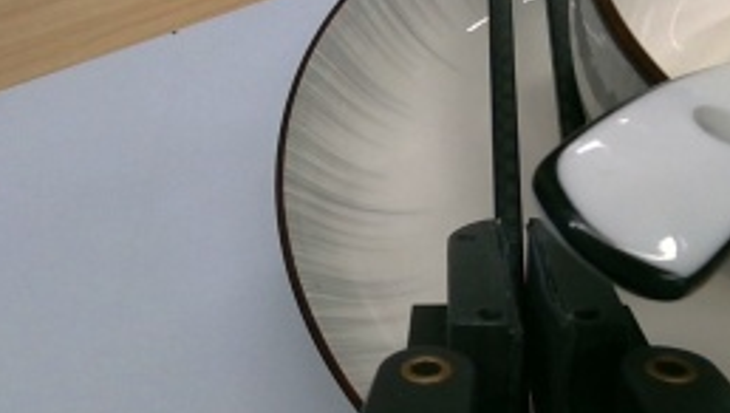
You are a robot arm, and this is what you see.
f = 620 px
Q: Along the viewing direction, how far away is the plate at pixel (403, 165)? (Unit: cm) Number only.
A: 15.1
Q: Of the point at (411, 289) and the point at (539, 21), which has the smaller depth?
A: point at (411, 289)
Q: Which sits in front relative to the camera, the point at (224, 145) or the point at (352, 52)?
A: point at (352, 52)
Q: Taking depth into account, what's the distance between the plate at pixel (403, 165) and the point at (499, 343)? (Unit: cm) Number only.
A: 8.1
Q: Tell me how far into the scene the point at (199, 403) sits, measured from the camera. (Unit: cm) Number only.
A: 14.3
